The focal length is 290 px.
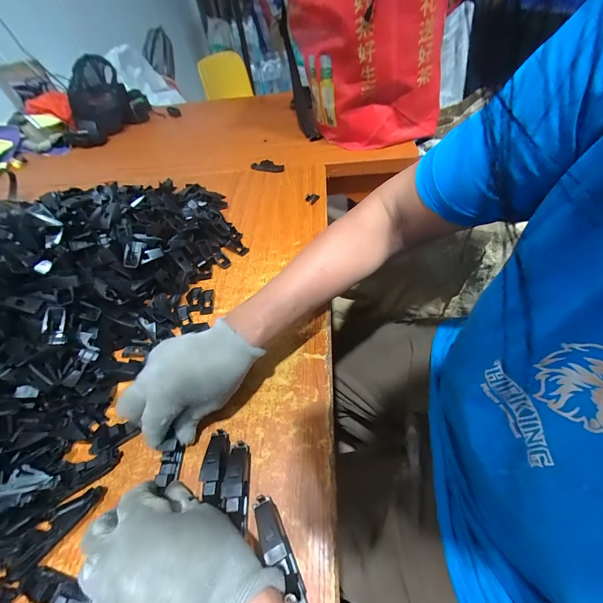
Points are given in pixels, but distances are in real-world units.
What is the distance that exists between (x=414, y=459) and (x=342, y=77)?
2.228 feet

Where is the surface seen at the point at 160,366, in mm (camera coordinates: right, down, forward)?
(-121, 56, 245)

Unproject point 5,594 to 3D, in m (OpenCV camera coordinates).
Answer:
(-0.237, 0.235, 0.229)

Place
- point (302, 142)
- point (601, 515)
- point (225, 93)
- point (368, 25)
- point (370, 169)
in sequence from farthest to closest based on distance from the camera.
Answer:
point (225, 93)
point (302, 142)
point (370, 169)
point (368, 25)
point (601, 515)

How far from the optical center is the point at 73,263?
360 mm

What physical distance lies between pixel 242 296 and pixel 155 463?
216mm

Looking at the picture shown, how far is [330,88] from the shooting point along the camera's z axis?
2.064 ft

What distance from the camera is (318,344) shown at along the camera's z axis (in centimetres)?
34.7

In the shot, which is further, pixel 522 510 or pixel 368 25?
pixel 368 25

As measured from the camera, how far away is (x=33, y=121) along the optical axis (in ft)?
2.534

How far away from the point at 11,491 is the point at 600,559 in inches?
16.76

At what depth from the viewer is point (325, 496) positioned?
0.838 feet

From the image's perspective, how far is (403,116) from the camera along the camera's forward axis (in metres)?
0.611

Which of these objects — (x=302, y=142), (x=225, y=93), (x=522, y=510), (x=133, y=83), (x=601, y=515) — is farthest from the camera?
(x=225, y=93)

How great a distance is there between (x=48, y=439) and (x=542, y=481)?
43.2cm

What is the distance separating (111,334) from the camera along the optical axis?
0.359 metres

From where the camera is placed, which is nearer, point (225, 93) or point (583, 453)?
point (583, 453)

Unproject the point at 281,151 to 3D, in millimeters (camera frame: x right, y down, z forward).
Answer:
(-47, -354, 676)

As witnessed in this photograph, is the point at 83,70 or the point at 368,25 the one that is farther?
the point at 83,70

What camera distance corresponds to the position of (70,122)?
0.847 meters

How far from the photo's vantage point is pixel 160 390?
0.237 m

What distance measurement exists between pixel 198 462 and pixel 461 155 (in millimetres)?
373

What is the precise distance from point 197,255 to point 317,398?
0.287 meters
